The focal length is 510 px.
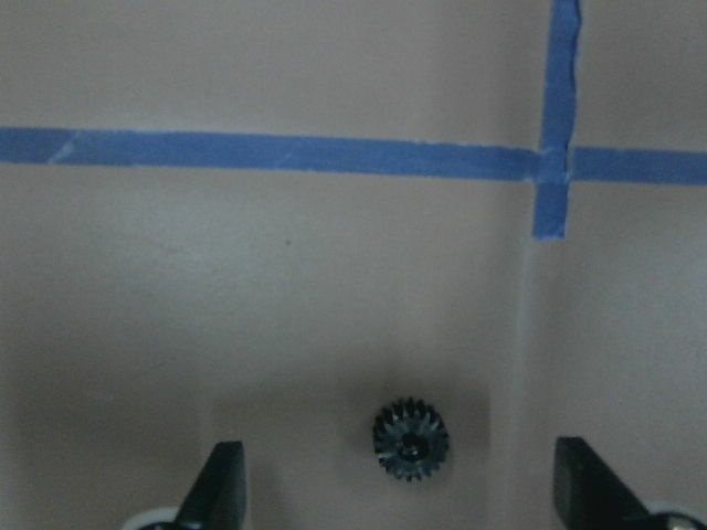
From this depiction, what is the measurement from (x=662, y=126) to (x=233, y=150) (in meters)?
0.13

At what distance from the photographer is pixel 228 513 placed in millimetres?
128

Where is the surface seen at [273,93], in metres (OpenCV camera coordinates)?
(-0.023, -0.049, 0.144)

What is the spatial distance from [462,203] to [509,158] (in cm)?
1.9

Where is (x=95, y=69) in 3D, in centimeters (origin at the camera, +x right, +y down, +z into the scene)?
(-7.2, -5.5, 14.1)

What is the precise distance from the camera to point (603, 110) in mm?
150

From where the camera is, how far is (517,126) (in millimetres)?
149

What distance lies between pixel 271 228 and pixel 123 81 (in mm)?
57

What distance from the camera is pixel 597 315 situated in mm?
157

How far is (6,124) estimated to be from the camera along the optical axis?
14.2cm

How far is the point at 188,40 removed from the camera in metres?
0.14

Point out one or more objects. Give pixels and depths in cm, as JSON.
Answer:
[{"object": "small black bearing gear", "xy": [411, 438], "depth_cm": 15.5}]

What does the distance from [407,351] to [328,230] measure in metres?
0.04

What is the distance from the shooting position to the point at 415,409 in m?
0.16

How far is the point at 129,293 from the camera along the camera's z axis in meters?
0.15
